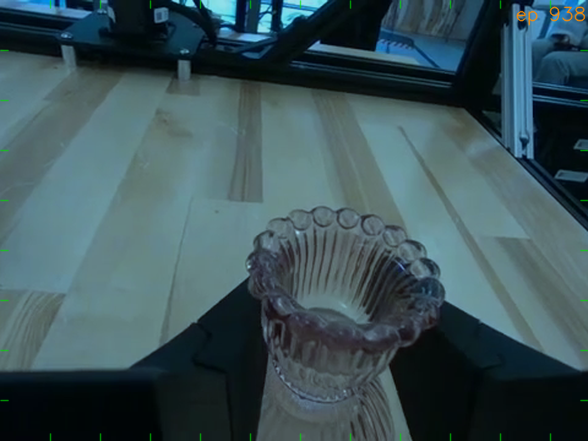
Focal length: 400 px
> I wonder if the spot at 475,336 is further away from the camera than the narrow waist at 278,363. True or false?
False.
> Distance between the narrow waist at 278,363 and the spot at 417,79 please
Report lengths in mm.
423mm.
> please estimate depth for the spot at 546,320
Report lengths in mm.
205mm.
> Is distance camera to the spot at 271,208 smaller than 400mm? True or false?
True.
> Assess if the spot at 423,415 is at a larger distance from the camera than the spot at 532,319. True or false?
False.
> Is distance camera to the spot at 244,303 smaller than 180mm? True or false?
True.
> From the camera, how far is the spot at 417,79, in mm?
443mm.
